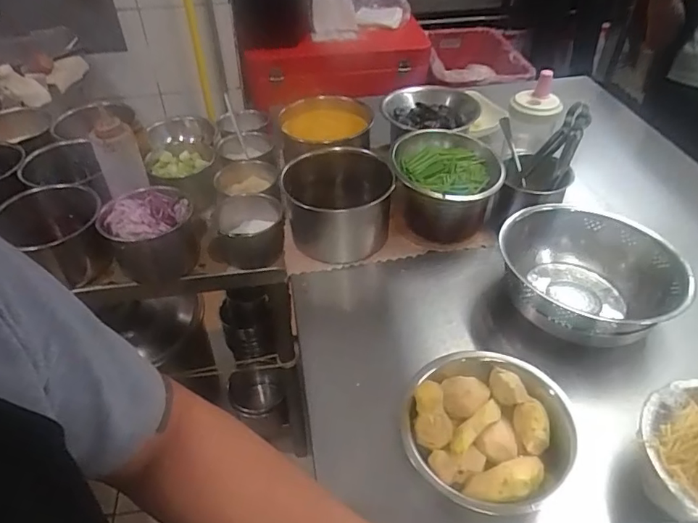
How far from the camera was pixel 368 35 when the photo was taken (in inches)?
73.07

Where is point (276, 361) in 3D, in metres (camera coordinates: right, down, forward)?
(-0.165, 0.228, 1.162)

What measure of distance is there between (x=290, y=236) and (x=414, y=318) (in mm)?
252

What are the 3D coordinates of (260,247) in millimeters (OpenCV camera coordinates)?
(-152, -24, 874)

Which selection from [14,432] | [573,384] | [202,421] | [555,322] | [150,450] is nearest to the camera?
[14,432]

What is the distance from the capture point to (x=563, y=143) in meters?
0.80

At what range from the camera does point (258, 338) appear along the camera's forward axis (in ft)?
4.46

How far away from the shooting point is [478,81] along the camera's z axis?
6.073 ft

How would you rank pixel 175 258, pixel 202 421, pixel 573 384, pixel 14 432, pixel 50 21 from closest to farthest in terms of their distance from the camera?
pixel 14 432 < pixel 202 421 < pixel 573 384 < pixel 175 258 < pixel 50 21

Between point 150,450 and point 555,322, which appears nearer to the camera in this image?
point 150,450

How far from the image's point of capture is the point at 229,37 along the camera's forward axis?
1.72 m

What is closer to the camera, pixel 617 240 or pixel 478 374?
pixel 478 374

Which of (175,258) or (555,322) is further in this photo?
(175,258)

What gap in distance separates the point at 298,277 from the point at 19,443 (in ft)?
1.82

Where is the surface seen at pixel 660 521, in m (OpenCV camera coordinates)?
(0.291, 0.244, 0.487)

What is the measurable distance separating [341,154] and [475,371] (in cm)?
41.8

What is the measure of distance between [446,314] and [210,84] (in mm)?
1435

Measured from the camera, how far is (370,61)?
6.041 feet

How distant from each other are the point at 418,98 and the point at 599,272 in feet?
1.56

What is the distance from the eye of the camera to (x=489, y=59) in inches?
81.83

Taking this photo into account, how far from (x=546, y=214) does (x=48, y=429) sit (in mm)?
682

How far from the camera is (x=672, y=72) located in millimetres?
1240

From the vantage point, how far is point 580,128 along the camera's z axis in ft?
2.53
